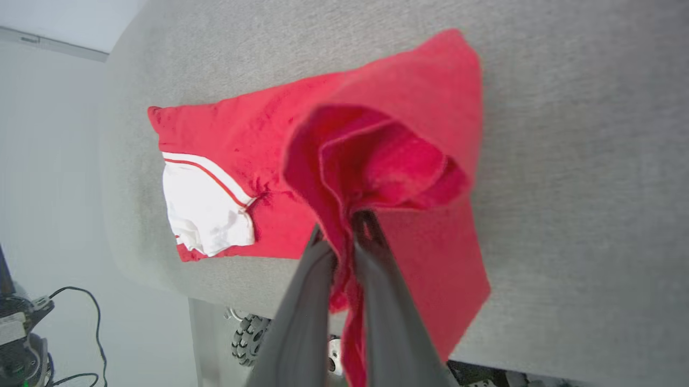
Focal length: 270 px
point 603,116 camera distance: 12.4 centimetres
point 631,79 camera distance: 11.7 centimetres
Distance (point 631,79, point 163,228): 48.2 centimetres
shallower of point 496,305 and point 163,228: point 496,305
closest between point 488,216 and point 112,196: point 488,216
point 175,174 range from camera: 28.9 centimetres
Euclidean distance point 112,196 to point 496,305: 62.2 centimetres
